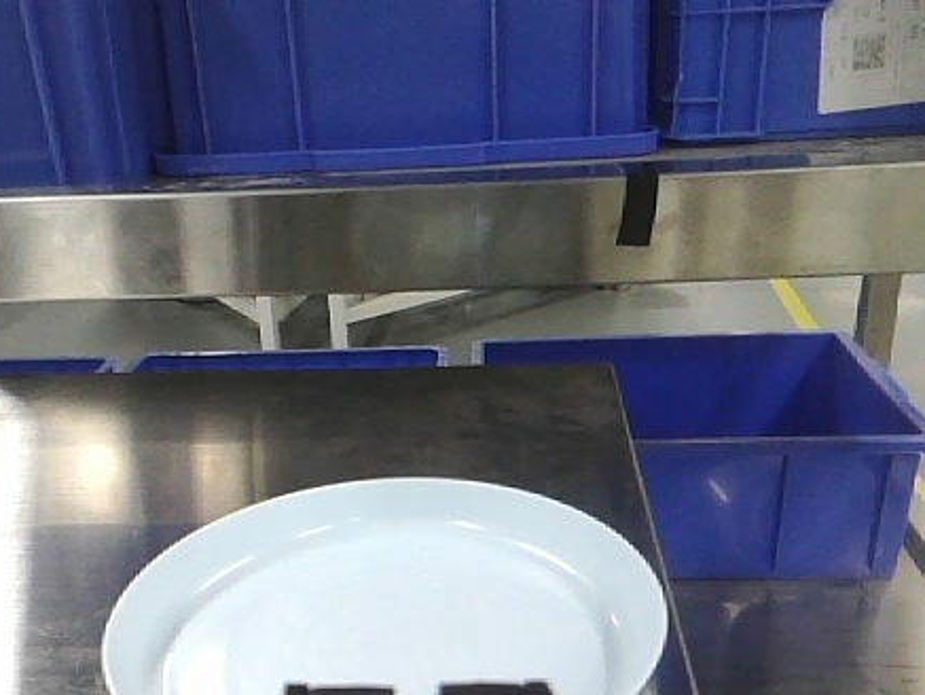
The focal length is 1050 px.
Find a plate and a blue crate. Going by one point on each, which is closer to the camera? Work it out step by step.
Plate: at (413, 583), depth ≈ 39.4 cm
Blue crate: at (765, 460), depth ≈ 103.0 cm
Depths: 39.4 < 103.0
Answer: plate
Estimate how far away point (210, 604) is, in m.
0.39
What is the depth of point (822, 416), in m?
1.22
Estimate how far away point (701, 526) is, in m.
1.07
